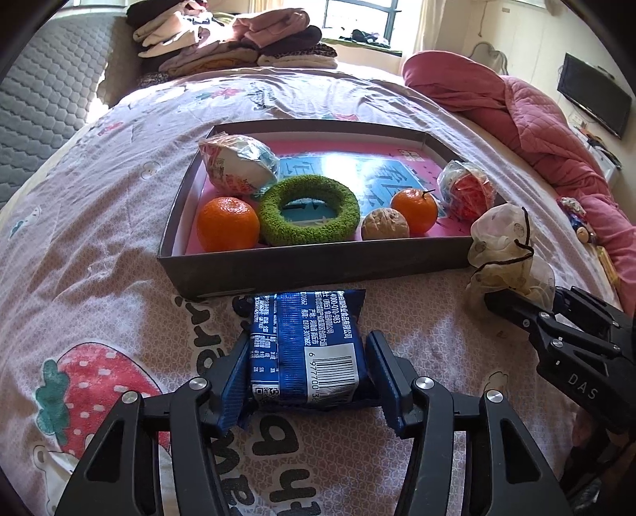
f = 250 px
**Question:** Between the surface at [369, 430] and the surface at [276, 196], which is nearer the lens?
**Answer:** the surface at [369, 430]

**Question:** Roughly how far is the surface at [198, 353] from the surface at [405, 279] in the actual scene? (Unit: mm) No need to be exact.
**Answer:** approx. 136 millimetres

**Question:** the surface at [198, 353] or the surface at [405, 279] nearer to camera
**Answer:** the surface at [198, 353]

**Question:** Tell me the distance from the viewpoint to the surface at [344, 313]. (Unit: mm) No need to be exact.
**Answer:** approx. 113 millimetres

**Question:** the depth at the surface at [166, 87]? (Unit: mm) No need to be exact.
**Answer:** approx. 503 millimetres

